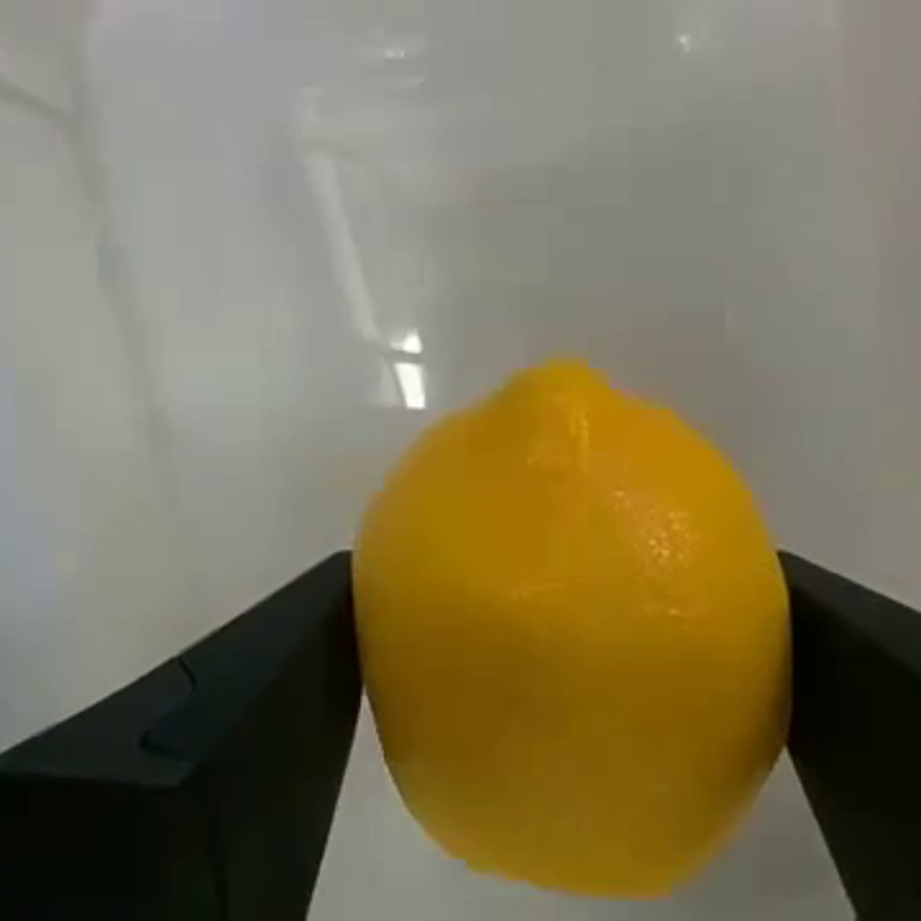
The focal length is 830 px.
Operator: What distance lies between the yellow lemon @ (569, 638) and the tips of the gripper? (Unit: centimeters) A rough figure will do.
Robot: 3
